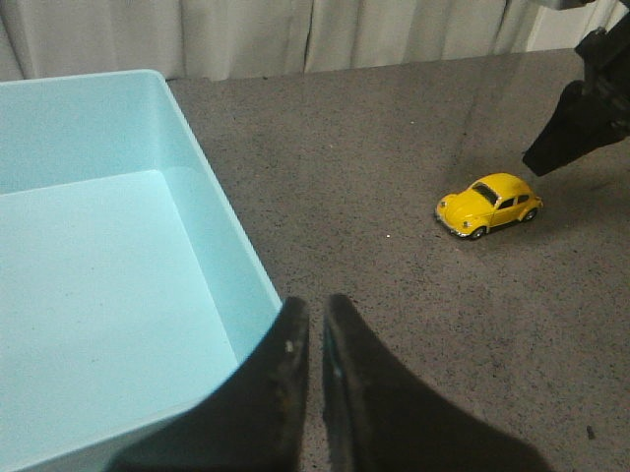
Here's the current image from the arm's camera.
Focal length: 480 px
With sorted(objs, key=lambda o: o.x), would the blue box @ [139, 295] appear after or before a detection at the image's centre column? Answer in JSON.
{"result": "before"}

Would a small leftward shift of the gripper, as seen by the wrist camera, take it away from or toward the car? Answer in JSON.
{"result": "away from"}

After a horizontal flip of this photo, the gripper would be on which side of the car: left or right? Answer in JSON.
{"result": "right"}

